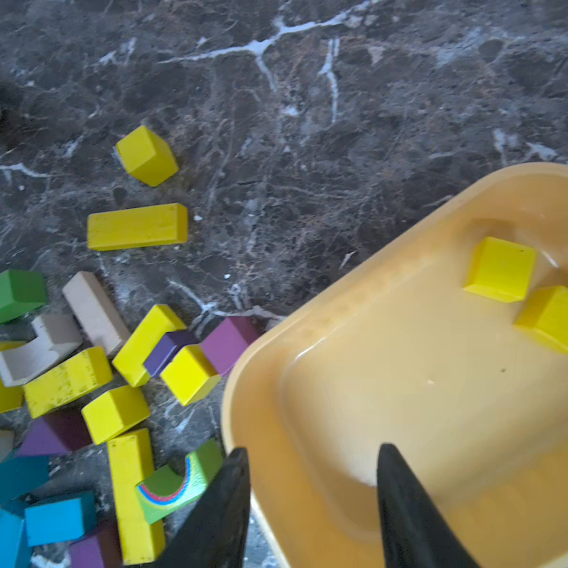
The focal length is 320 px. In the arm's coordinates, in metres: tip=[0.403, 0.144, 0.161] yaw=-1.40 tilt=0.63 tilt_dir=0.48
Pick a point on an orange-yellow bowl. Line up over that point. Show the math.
Orange-yellow bowl: pixel (350, 280)
Where the gripper would land: (357, 382)
Error right in the picture ≈ 0.002 m
Error up in the picture ≈ 0.061 m
Picture right, in the arm's axes = (cos(yaw), sin(yaw)) = (cos(-1.40), sin(-1.40)) = (0.170, -0.985)
Picture up, in the arm's axes = (-sin(yaw), cos(yaw)) = (0.985, 0.170)
Move = error right × picture right + error up × picture up = 0.002 × (0.170, -0.985) + 0.061 × (0.985, 0.170) = (0.060, 0.008) m
Goal = tip + move = (0.403, 0.144) + (0.060, 0.008) = (0.463, 0.152) m
Distance to move = √(0.060² + 0.008²) = 0.061 m
Already lined up (within 0.02 m)? 0.061 ≥ 0.02, so no
